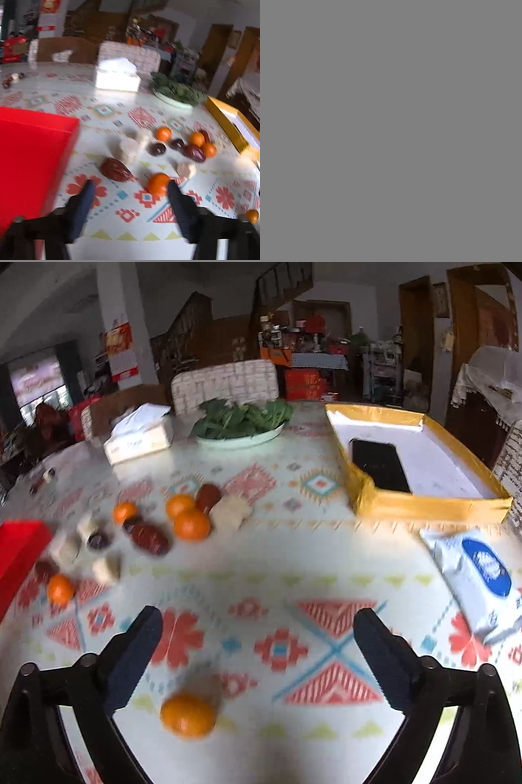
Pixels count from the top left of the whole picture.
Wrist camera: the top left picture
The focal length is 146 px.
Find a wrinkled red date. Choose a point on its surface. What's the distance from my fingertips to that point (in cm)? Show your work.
Where the fingertips would meet: at (130, 182), depth ≈ 13.1 cm
Wrinkled red date: at (116, 170), depth ≈ 19.3 cm
Forward = object depth - fingertip depth = 19.3 - 13.1 = 6.2 cm
Right of the fingertips ≈ -1.9 cm
Down from the fingertips ≈ 0.1 cm
Total distance = sqrt(forward^2 + right^2 + down^2) = sqrt(6.2^2 + (-1.9)^2 + 0.1^2) = 6.5 cm
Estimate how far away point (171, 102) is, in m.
0.45
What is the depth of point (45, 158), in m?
0.20
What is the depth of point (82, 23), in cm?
266.6
